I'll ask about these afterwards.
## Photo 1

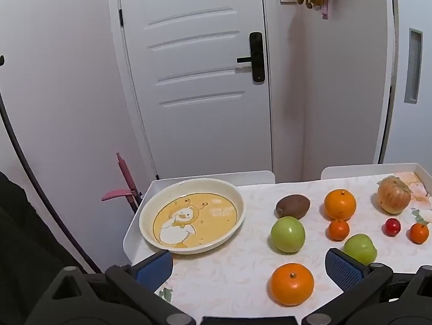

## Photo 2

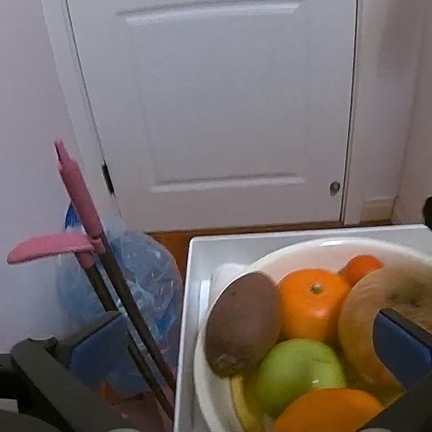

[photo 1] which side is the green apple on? right
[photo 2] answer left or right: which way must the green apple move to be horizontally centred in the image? left
